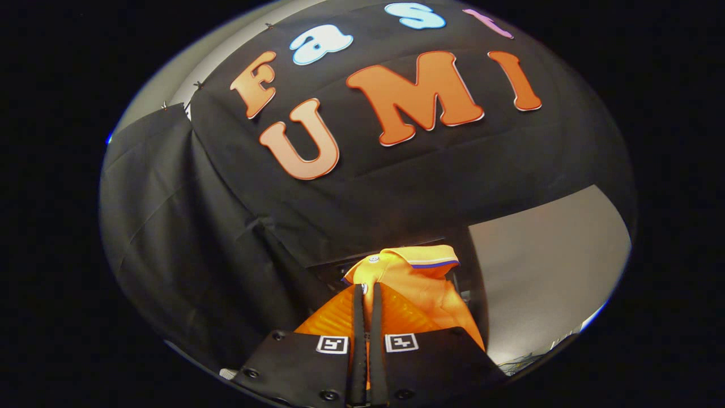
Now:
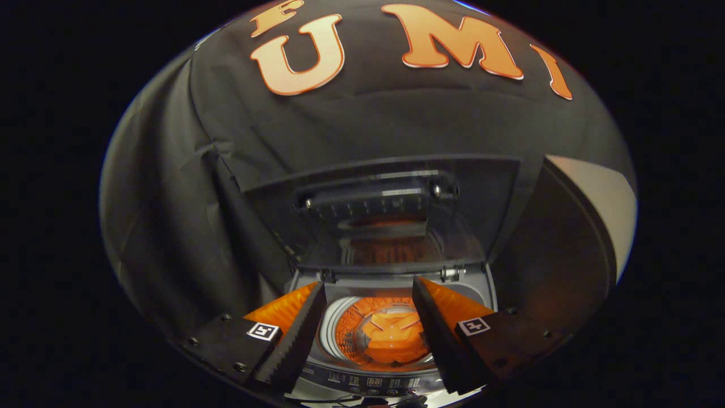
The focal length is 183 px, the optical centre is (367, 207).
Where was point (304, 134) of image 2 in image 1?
[327, 206]
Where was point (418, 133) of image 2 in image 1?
[408, 195]
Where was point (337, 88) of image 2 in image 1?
[340, 173]
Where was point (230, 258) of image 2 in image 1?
[289, 300]
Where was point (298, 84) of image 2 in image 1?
[311, 171]
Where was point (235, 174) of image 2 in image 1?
[281, 240]
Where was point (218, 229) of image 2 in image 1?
[276, 280]
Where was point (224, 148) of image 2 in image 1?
[267, 222]
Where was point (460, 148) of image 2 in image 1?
[443, 198]
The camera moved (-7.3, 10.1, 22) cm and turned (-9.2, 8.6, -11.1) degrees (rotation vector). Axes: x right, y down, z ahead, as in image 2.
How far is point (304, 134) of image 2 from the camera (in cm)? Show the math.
In image 1: (327, 206)
Lens distortion: too large to triangulate
Depth ≈ 52.4 cm
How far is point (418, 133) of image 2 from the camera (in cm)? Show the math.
In image 1: (408, 195)
Lens distortion: too large to triangulate
Depth ≈ 46.6 cm
